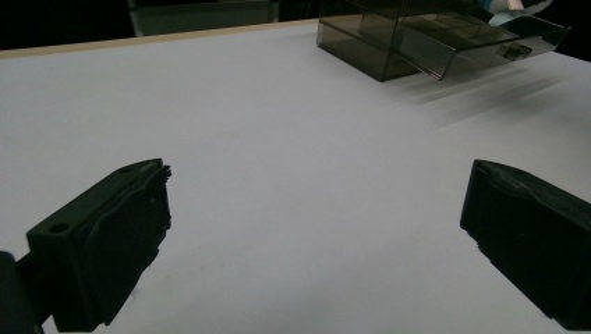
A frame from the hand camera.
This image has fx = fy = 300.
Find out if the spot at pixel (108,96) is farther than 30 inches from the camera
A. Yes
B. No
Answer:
B
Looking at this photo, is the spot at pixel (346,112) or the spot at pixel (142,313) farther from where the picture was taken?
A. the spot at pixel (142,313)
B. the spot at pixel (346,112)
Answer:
B
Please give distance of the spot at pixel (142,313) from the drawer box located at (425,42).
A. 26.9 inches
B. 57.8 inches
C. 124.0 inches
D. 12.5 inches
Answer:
D
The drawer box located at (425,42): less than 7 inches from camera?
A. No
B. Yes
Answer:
A
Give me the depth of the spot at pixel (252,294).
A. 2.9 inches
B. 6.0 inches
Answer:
B
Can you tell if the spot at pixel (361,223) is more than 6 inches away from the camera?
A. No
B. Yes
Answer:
B
